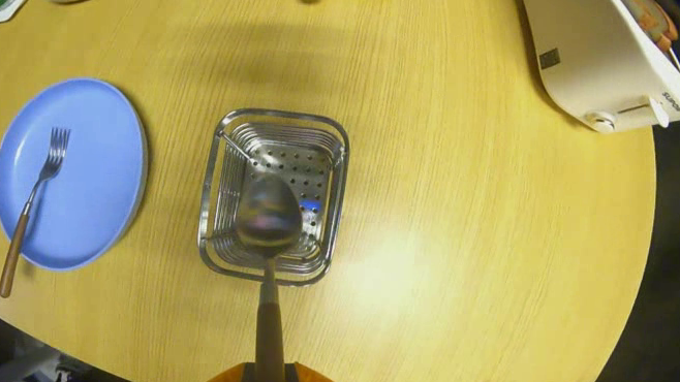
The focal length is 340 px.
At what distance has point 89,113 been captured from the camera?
0.859ft

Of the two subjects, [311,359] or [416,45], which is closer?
[311,359]

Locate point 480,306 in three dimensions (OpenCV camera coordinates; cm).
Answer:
(13.7, 11.7, 28.5)

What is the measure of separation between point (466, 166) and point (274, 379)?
256 mm

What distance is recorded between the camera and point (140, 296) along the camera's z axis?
26.6cm

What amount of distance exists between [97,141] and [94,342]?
0.814ft

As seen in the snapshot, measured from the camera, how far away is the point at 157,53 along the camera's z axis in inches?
11.18

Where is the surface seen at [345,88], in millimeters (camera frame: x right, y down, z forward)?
(8, -105, 291)

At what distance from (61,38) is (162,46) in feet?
0.56

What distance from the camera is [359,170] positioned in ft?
0.94

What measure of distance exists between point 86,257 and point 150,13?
0.31 m

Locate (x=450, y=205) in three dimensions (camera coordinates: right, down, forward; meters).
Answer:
(0.097, 0.012, 0.288)

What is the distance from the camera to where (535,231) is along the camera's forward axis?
0.958ft

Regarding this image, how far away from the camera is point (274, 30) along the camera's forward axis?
293 mm

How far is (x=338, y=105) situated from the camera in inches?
11.38

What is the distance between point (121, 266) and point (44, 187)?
136 millimetres

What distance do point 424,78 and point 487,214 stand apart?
0.15 metres

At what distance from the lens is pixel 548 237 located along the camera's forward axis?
29.2 centimetres

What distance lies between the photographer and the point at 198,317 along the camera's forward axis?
0.27 meters

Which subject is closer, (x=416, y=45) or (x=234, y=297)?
(x=234, y=297)
